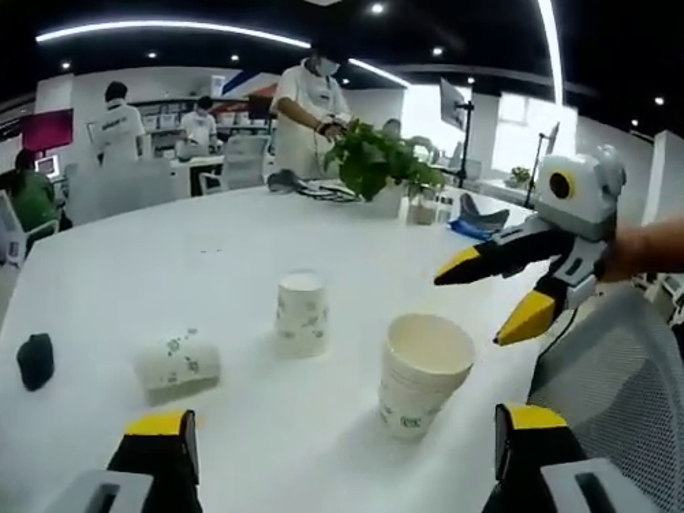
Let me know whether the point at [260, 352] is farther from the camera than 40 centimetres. no
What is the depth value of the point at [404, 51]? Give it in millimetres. about 4233 millimetres
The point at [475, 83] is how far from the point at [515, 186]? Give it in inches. about 109.4 inches
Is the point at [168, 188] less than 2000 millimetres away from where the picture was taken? yes
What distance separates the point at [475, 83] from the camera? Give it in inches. about 185.5 inches
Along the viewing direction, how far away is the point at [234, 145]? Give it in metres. about 2.255 metres
